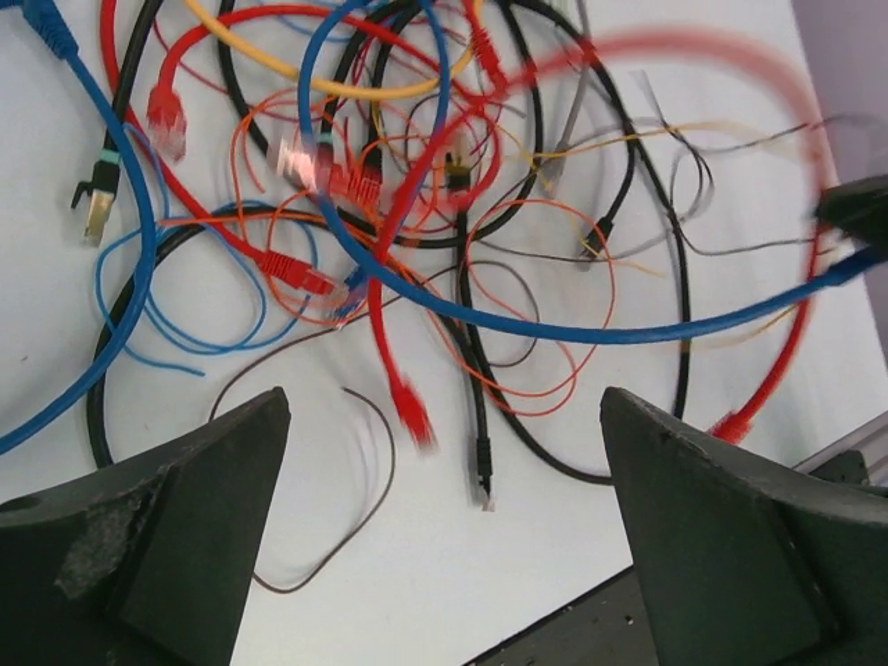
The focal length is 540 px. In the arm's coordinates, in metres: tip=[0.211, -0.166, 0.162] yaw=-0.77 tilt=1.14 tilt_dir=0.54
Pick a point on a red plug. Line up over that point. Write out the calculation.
Red plug: pixel (168, 124)
Spot straight below the gripper: (298, 421)
Error right in the picture ≈ -0.074 m
Error up in the picture ≈ 0.144 m
Picture right, in the arm's axes = (cos(yaw), sin(yaw)) = (cos(-0.77), sin(-0.77)) = (0.718, -0.696)
Picture up, in the arm's axes = (-sin(yaw), cos(yaw)) = (0.696, 0.718)
Move = error right × picture right + error up × picture up = -0.074 × (0.718, -0.696) + 0.144 × (0.696, 0.718) = (0.047, 0.155) m
Target = tip + move = (0.211, -0.166) + (0.047, 0.155) = (0.258, -0.011) m
Distance to move = √(0.047² + 0.155²) = 0.162 m
Lined up before the move (within 0.02 m)? 0.162 ≥ 0.02, so no
